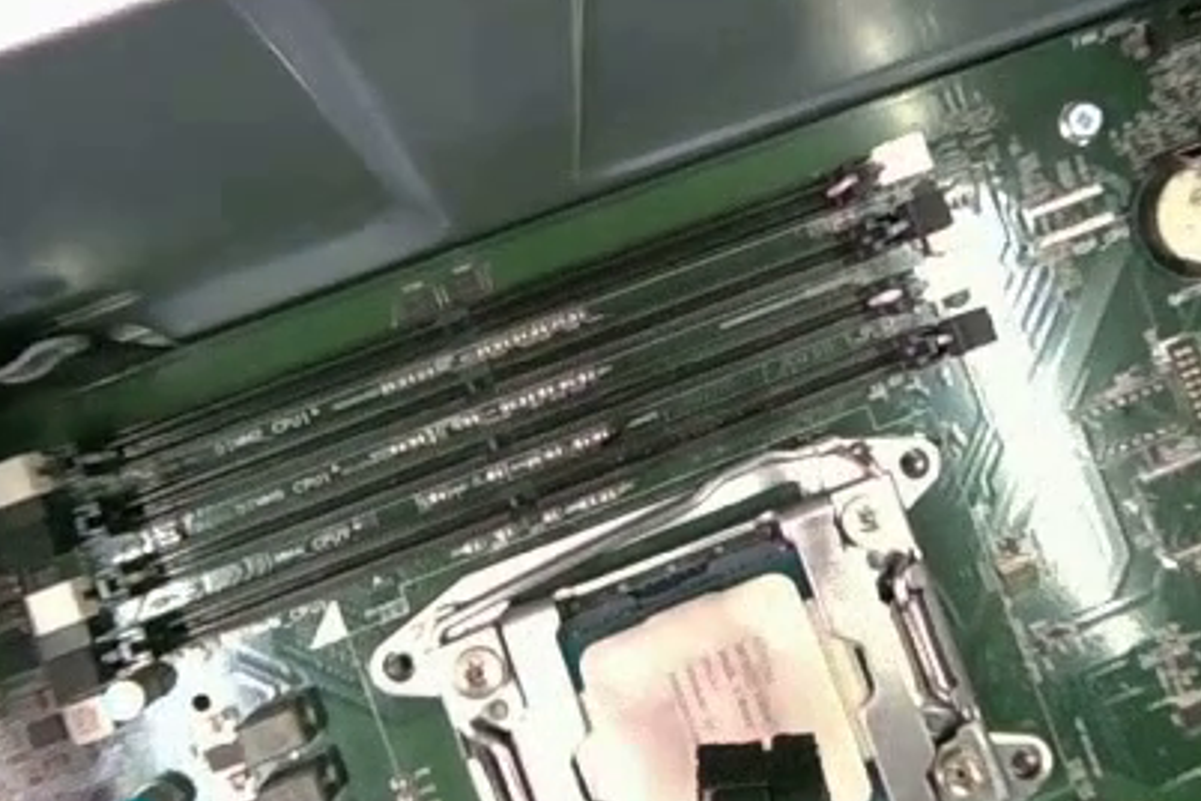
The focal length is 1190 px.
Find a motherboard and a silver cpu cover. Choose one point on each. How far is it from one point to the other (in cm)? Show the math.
Motherboard: at (969, 431), depth ≈ 21.0 cm
Silver cpu cover: at (790, 620), depth ≈ 19.7 cm
Offset in the image plane ≈ 4.4 cm
Depth offset = 21.0 − 19.7 = 1.3 cm
Total distance = √(offset in the image plane² + depth offset²) = √(4.4² + 1.3²) = 4.6 cm
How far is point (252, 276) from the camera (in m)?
0.185
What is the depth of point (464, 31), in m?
0.109
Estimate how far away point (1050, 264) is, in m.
0.214
